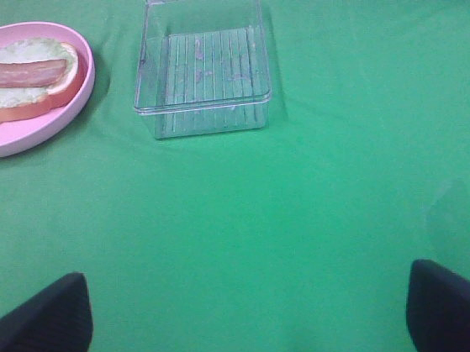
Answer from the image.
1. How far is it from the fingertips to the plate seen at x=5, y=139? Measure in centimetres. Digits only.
41.8
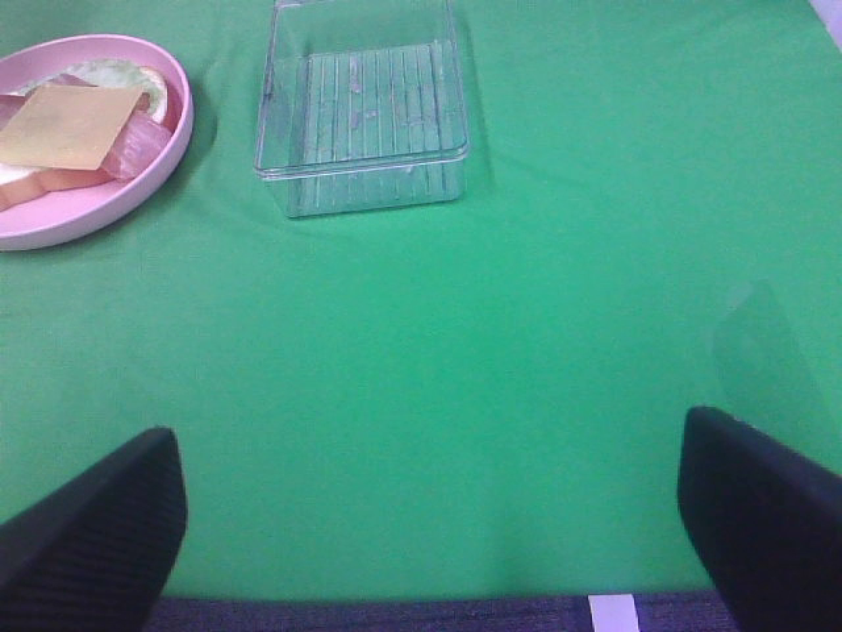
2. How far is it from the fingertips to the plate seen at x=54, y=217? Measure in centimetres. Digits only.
41.8
